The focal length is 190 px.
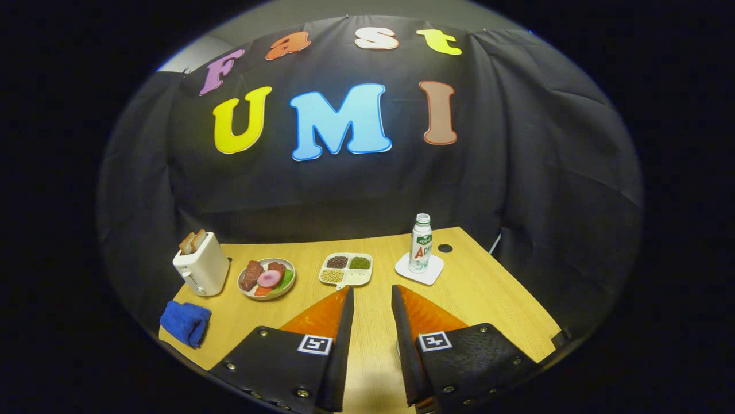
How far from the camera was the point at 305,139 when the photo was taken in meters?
0.56

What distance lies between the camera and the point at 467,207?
707 mm

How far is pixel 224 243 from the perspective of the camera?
0.68 m

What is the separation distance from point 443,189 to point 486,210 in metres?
0.22

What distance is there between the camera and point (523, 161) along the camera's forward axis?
0.49 meters

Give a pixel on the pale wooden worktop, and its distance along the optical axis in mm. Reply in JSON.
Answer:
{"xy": [488, 293], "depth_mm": 387}

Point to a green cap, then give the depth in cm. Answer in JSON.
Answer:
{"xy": [422, 218], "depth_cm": 46.4}

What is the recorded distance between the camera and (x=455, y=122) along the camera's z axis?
0.57 m

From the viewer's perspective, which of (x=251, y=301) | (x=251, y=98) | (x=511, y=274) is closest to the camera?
(x=251, y=301)

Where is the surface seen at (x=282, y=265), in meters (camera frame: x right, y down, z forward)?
(-0.283, 0.186, 0.529)

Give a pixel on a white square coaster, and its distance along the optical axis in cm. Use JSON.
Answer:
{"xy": [420, 271], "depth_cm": 50.3}

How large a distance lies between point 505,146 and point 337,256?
0.78 metres

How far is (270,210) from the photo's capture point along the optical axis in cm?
65.5

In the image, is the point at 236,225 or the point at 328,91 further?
the point at 236,225

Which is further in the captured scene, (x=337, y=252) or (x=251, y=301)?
(x=337, y=252)

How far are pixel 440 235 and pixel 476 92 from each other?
0.69 meters

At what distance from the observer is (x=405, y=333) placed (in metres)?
0.08

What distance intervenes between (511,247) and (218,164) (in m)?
1.24

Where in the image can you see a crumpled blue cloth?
(185, 323)

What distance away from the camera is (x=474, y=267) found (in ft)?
1.64

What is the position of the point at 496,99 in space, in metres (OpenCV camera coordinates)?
(0.496, -0.523, 0.477)
